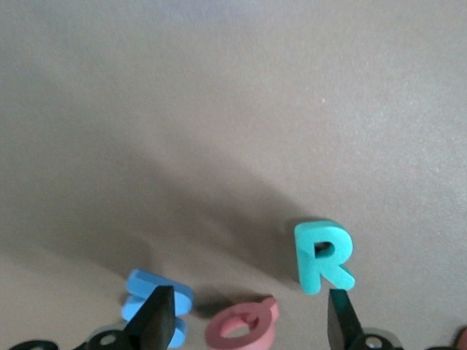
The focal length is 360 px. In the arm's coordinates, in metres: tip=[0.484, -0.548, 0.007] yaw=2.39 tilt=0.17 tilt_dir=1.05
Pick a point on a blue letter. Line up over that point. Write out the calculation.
Blue letter: pixel (182, 299)
Spot straight below the gripper: (251, 314)
Gap right in the picture ≈ -0.032 m
Gap up in the picture ≈ 0.005 m
Picture right, in the arm's axes = (cos(yaw), sin(yaw)) = (cos(2.39), sin(2.39)) = (-0.731, 0.683)
Picture up, in the arm's axes = (-sin(yaw), cos(yaw)) = (-0.683, -0.731)
Move = gap right × picture right + gap up × picture up = -0.032 × (-0.731, 0.683) + 0.005 × (-0.683, -0.731) = (0.020, -0.026) m
Goal = tip + move = (0.484, -0.548) + (0.020, -0.026) = (0.504, -0.574) m
Distance to move = √(0.020² + (-0.026)²) = 0.033 m
Lined up before moving (within 0.02 m)? 0.033 ≥ 0.02, so no
